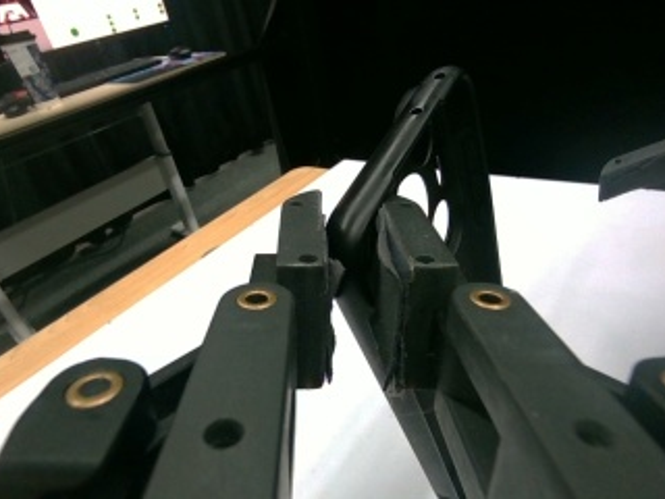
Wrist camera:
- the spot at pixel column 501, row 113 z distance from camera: 42.9 inches
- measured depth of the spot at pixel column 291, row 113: 59.5 inches
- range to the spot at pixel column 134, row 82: 49.1 inches
